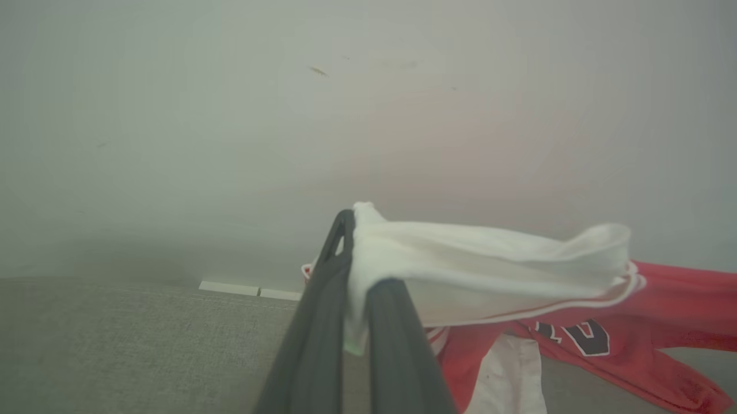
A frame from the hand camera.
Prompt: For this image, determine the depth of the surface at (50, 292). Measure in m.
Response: About 0.210 m

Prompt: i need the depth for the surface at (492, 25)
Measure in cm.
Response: About 22.1 cm

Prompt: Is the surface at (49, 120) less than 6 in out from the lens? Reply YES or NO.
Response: NO

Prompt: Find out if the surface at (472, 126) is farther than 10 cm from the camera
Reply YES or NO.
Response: YES

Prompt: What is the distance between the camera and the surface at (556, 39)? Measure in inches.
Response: About 8.8 in

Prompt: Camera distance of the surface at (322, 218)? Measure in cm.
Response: About 35.8 cm

